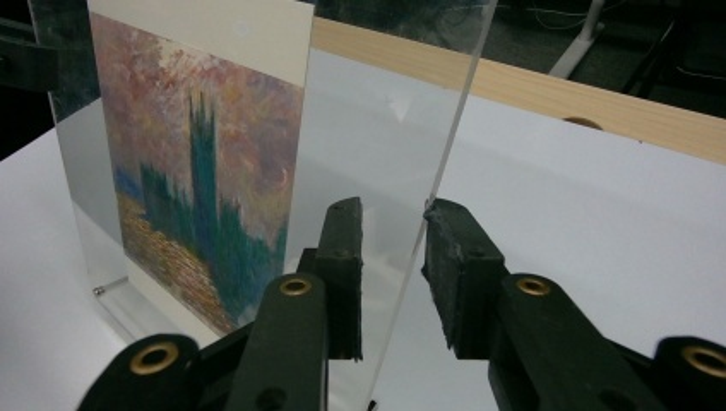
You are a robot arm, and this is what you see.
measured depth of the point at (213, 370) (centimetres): 6.0
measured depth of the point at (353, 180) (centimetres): 9.6
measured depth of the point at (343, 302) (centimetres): 7.3
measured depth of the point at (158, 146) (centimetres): 17.7
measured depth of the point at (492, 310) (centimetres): 7.5
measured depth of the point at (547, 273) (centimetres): 28.1
